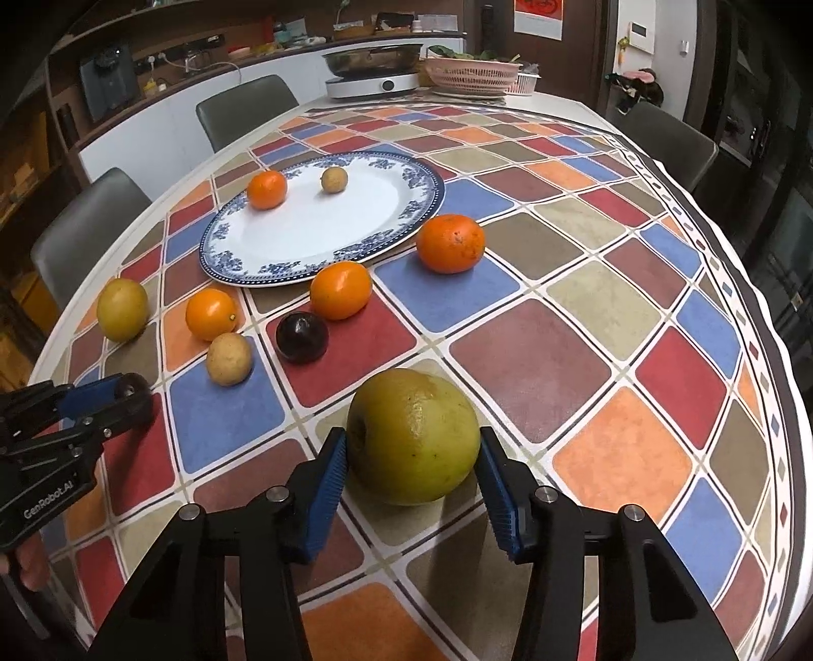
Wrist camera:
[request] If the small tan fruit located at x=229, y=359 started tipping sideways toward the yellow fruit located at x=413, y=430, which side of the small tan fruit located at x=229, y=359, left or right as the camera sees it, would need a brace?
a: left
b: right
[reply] b: right
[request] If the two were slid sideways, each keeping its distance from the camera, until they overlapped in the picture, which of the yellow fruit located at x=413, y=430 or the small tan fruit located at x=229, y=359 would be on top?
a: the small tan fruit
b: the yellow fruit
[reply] b: the yellow fruit
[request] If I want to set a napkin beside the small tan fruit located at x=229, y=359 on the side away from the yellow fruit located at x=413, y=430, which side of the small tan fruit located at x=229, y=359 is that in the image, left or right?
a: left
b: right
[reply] a: left
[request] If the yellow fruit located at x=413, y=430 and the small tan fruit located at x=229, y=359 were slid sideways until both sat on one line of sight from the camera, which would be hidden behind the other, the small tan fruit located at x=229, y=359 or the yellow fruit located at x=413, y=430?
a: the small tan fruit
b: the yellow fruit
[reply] a: the small tan fruit
